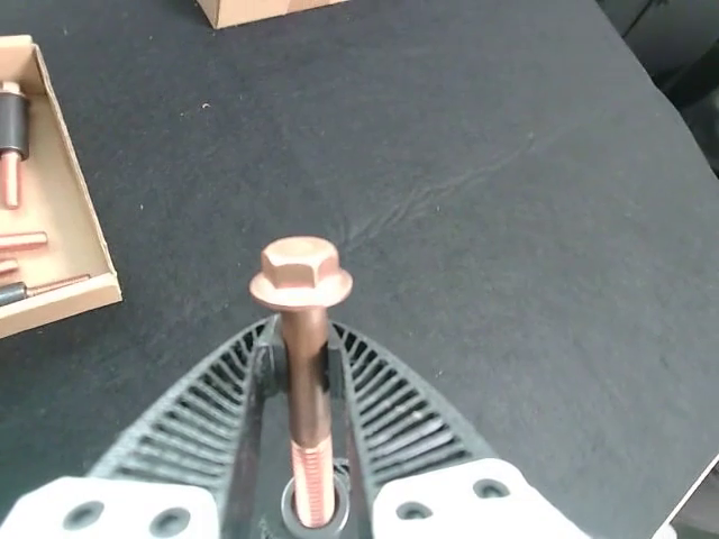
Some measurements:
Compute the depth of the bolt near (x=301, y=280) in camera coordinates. The camera is 11.1 centimeters from the bolt near (x=301, y=280).
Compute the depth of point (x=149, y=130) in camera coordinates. The camera is 31.1 centimeters from point (x=149, y=130).
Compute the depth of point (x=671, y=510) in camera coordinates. The camera is 33.2 centimeters from point (x=671, y=510).
